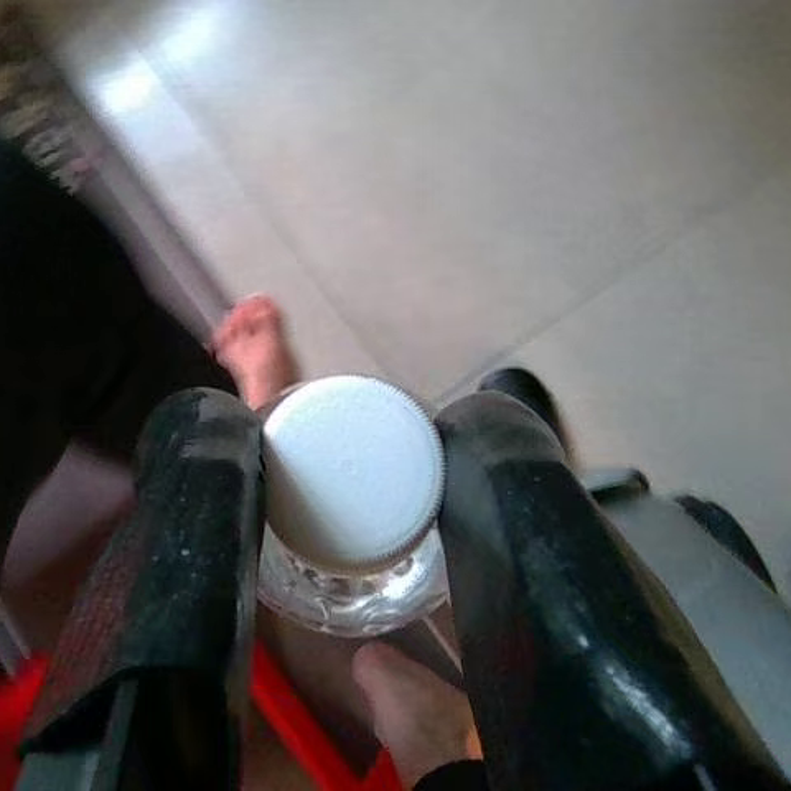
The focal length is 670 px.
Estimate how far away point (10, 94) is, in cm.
76.3
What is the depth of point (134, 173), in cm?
72.9
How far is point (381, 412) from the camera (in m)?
0.093
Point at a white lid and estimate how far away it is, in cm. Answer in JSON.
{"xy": [353, 452], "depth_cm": 9.0}
